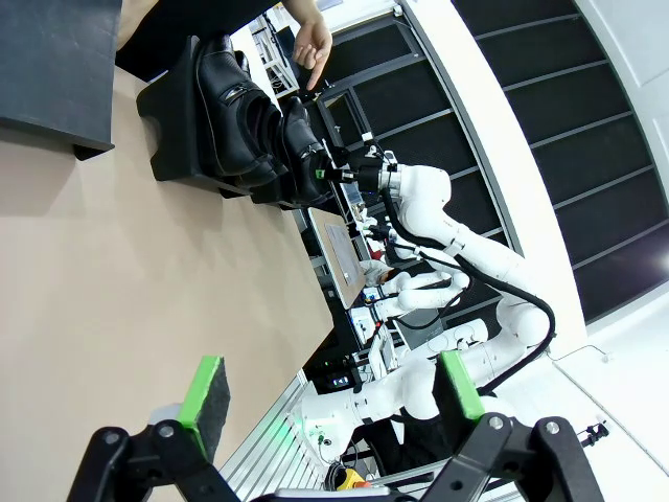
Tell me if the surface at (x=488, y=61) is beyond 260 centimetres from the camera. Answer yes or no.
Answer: yes
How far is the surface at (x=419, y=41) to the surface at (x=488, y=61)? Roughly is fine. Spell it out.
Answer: one hundred five centimetres
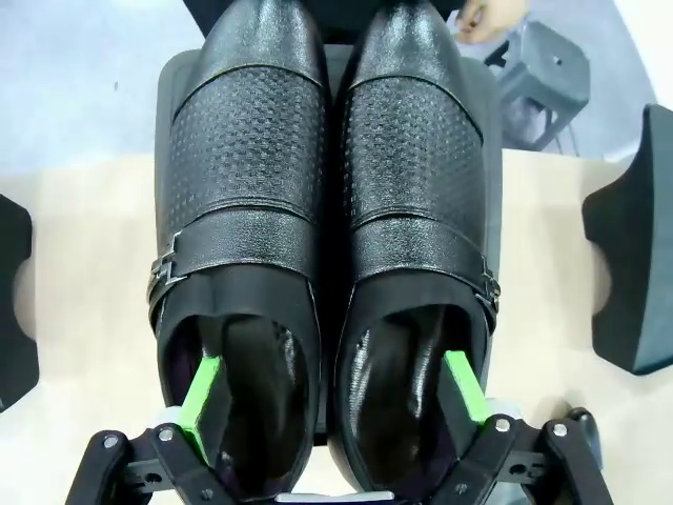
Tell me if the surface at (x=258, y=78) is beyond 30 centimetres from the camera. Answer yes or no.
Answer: no
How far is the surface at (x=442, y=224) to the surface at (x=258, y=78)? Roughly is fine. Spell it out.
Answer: ten centimetres
